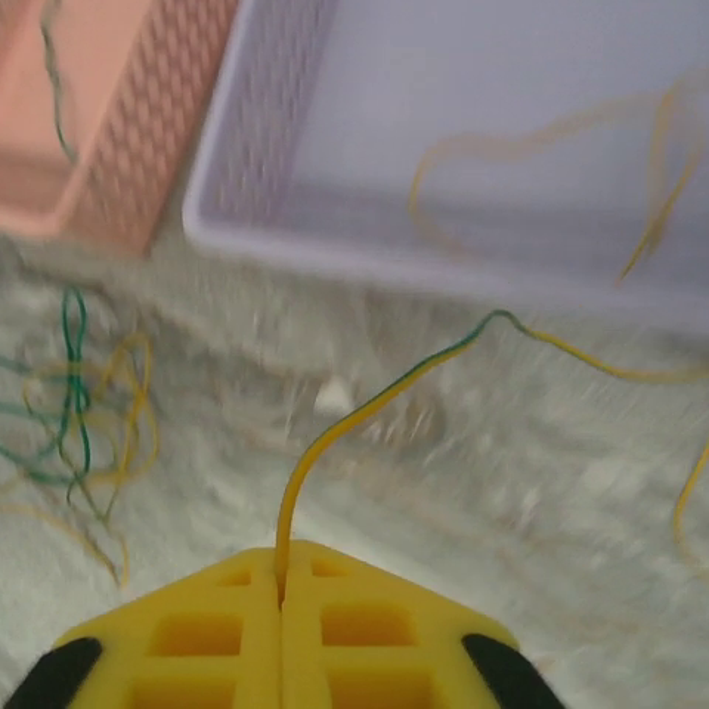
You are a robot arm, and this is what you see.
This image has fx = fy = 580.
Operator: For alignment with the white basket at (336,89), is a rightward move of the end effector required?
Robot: Yes.
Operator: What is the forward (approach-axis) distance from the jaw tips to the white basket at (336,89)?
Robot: 30.0 cm.
